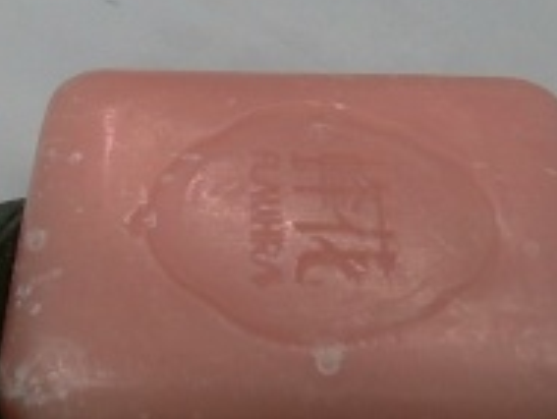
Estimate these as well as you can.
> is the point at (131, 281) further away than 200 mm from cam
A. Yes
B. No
B
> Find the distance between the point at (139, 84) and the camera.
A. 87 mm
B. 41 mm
A
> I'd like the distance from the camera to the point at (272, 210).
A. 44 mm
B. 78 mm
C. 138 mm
B
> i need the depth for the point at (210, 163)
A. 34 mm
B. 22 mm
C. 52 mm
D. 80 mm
D
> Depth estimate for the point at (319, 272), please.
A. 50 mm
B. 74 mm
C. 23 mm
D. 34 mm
B
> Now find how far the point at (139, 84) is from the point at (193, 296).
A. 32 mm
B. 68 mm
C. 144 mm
A
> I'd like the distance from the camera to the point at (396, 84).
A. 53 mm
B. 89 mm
B
